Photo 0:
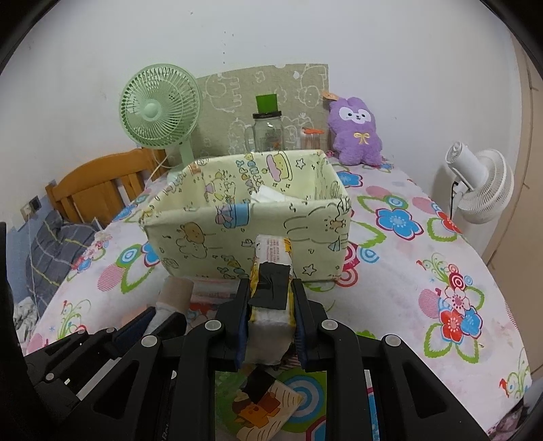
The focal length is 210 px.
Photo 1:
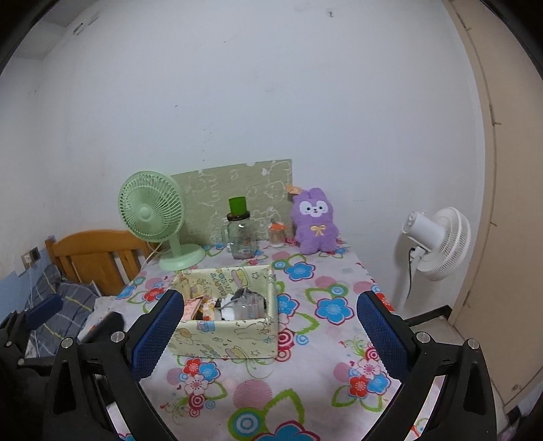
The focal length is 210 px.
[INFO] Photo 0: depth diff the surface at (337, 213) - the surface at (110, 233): -0.194 m
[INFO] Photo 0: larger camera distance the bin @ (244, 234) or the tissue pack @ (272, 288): the bin
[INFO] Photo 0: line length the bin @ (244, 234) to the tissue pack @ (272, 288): 0.080 m
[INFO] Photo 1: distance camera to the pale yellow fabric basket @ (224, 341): 0.280 m
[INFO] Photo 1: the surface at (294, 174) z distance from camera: 0.698 m
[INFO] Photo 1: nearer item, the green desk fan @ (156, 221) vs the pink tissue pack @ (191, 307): the pink tissue pack
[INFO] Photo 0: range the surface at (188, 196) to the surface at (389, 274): 0.271 m
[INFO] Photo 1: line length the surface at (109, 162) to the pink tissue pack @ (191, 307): 0.747 m
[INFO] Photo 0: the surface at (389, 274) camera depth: 0.208 m
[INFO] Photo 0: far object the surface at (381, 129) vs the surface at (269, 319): the surface at (381, 129)
